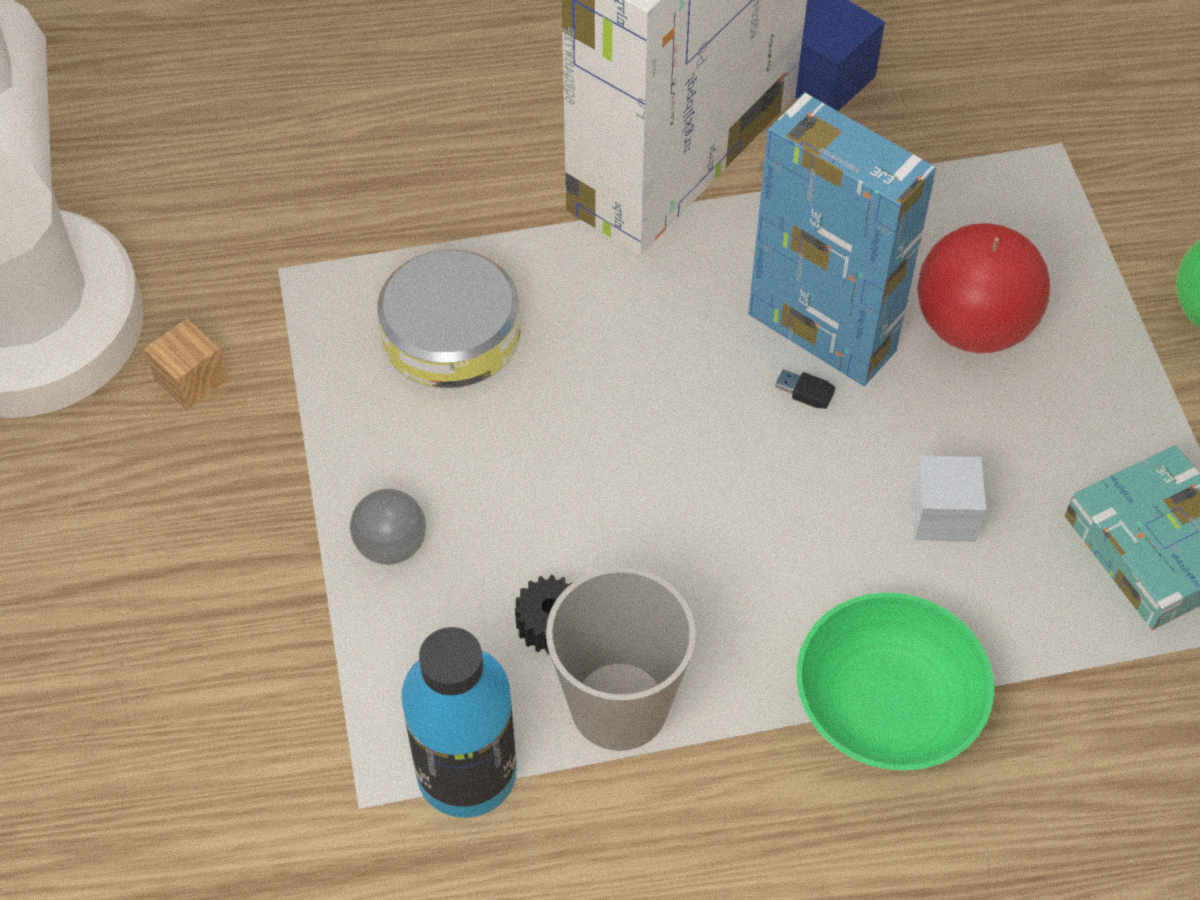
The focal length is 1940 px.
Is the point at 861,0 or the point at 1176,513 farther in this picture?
the point at 861,0

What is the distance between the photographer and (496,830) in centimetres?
101.3

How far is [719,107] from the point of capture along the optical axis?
1.20 meters

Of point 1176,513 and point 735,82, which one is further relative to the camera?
point 735,82

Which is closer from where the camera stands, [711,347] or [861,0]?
[711,347]

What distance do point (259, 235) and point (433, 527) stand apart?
9.76 inches

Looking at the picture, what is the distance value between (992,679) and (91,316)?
563 mm

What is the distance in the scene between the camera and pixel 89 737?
104.1 centimetres

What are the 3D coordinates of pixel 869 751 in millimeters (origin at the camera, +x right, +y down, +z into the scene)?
(143, 160, 1026)

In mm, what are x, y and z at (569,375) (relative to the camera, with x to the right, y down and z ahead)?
(-18, -45, 1171)

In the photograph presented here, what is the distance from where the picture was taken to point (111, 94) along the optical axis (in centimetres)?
129.8

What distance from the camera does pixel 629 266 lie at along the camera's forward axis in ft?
3.99

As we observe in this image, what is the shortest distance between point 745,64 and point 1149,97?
29.6 centimetres

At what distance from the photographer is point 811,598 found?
3.568ft

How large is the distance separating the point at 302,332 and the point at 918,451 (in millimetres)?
381

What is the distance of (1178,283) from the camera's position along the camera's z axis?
1.17m

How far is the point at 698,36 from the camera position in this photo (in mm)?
1117
